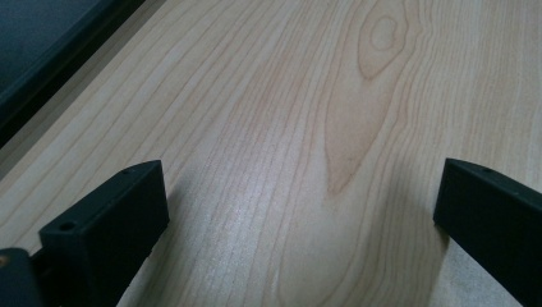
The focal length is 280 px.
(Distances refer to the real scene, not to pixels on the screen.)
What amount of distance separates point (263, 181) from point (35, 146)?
78mm

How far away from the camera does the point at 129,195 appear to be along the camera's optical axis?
6.1 cm

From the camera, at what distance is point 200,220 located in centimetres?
8.2

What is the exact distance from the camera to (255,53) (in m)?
0.111

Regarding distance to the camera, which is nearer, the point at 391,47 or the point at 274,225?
the point at 274,225

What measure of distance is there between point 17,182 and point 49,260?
0.057 metres

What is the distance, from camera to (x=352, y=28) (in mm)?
118

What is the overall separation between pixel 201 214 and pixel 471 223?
7.0 cm

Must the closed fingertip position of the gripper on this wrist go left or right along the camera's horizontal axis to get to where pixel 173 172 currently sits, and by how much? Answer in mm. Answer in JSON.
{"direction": "left", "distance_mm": 41}

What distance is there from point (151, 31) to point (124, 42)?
12mm

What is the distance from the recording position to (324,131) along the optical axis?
9.6 cm

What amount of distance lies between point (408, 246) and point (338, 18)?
96 mm

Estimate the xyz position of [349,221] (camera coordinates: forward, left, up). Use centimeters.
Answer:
(8.2, -2.3, -2.0)

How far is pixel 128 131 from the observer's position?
9.5 cm

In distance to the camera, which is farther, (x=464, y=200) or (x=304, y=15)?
(x=304, y=15)

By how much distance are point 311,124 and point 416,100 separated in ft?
0.134

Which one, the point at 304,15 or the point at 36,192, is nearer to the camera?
the point at 36,192

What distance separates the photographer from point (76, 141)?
0.305ft

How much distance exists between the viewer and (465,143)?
9.4 cm

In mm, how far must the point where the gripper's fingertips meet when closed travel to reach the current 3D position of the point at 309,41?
54

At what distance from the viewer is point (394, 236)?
0.264 ft

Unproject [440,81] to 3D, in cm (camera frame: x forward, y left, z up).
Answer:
(10.6, -6.5, 2.8)

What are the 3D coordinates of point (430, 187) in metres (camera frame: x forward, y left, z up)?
(0.087, -0.050, -0.011)

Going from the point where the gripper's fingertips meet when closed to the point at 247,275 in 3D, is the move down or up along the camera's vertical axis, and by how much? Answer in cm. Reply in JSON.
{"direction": "down", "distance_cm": 2.6}

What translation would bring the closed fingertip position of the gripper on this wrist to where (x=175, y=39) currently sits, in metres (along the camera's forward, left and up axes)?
(0.001, 0.049, 0.055)
